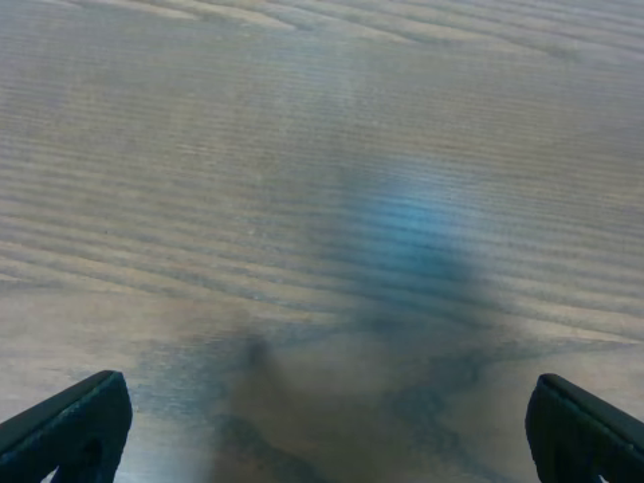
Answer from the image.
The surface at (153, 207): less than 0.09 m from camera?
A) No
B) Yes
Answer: A)
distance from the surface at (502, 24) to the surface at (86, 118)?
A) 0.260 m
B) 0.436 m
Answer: A)
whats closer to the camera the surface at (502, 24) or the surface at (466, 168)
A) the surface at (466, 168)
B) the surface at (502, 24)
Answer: A)
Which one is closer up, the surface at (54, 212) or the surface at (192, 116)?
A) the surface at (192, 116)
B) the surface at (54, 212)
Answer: B)
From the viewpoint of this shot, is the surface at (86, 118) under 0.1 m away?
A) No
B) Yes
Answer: A)
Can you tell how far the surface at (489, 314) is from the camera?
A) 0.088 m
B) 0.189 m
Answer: B)
